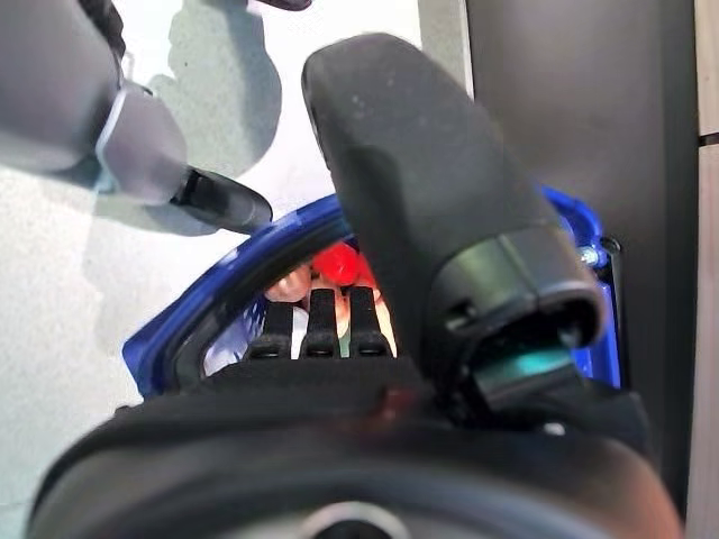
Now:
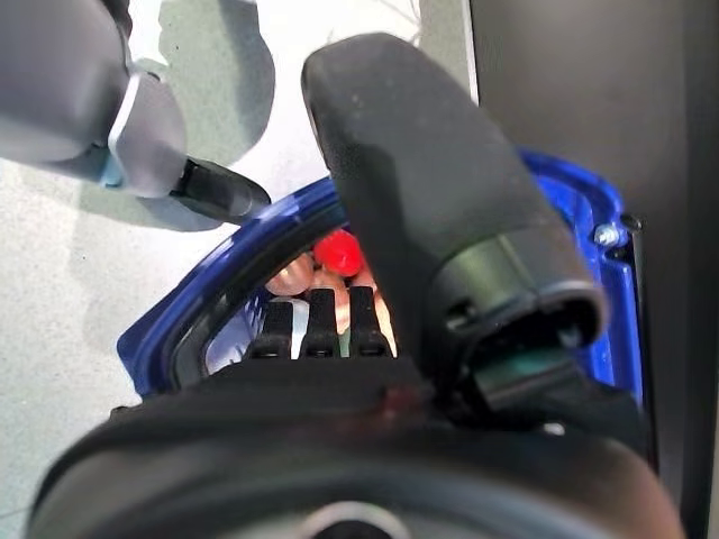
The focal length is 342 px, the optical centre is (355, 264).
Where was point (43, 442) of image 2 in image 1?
[43, 440]
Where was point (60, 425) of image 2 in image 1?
[60, 423]
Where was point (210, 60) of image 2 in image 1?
[217, 76]
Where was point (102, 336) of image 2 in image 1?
[105, 337]
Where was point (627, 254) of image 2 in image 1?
[606, 275]
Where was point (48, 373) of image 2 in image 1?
[51, 372]
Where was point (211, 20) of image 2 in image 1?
[220, 38]
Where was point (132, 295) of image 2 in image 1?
[134, 299]
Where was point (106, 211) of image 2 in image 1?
[112, 218]
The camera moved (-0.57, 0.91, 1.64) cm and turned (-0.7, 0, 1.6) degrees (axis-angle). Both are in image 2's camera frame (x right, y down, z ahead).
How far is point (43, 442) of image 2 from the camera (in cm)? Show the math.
Match in image 1: (43, 440)
Lens distortion: small
Corrected for the turn = (43, 440) rotated by (0.7, 0, -1.6) degrees = (50, 443)
Disparity in x = 50 - 43 = 7 px, too small to triangulate
Depth by eye: about 46.4 cm
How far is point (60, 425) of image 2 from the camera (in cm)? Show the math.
Match in image 1: (60, 423)
Lens distortion: small
Corrected for the turn = (60, 423) rotated by (0.7, 0, -1.6) degrees = (66, 426)
Disparity in x = 66 - 60 = 6 px, too small to triangulate
Depth by eye: about 46.8 cm
